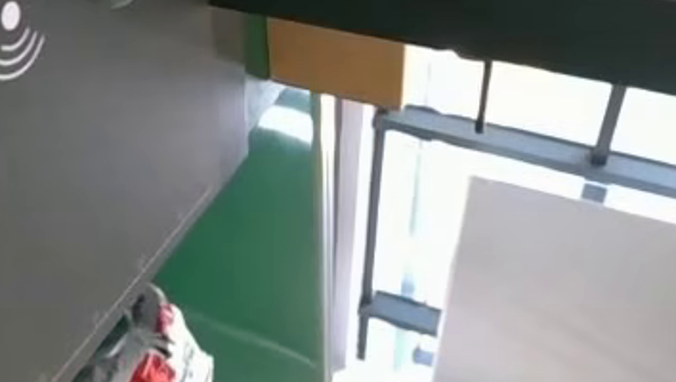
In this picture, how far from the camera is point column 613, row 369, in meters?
2.151 m
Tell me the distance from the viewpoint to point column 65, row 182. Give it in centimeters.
32.8 cm
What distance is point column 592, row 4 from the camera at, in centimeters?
33.5 cm
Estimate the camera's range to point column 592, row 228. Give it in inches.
78.3 in
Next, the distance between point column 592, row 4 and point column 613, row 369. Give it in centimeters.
197.1 cm
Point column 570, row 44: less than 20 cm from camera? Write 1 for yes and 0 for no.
0
